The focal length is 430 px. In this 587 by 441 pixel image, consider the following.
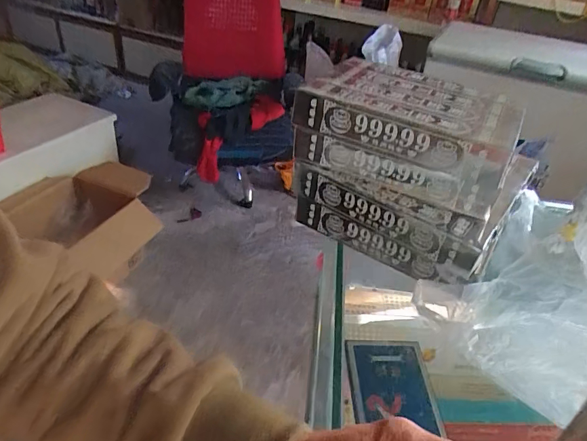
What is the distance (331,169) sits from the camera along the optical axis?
0.51m

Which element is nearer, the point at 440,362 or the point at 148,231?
the point at 440,362

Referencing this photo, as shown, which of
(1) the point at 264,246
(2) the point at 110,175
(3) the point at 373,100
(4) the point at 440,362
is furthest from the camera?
(1) the point at 264,246

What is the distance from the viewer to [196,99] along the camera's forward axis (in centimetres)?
177.0

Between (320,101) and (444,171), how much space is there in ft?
0.50

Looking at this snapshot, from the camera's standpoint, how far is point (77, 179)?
1.65 metres

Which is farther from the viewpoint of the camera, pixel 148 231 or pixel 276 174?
pixel 276 174

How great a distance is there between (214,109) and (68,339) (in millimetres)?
1518

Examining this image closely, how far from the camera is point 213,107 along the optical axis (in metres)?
1.72

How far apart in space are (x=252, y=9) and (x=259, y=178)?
2.915ft

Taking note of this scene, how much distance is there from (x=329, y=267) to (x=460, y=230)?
427 mm

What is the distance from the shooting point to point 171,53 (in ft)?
8.33

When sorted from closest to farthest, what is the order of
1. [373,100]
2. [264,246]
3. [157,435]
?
[157,435] < [373,100] < [264,246]

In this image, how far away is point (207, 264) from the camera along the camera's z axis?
1827 millimetres

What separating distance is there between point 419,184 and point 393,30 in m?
1.89

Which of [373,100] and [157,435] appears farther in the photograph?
[373,100]

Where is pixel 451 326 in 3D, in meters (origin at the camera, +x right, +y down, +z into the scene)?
(0.159, 0.106, 0.434)

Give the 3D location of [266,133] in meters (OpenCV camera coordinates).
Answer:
(-0.101, -0.319, 1.591)

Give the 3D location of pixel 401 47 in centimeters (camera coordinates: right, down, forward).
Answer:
(55.7, -88.9, 222.5)

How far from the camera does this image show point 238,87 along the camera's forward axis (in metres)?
1.83

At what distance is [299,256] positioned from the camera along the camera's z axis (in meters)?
1.89

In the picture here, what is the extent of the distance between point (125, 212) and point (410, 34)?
156.1cm

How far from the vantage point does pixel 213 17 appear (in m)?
1.87
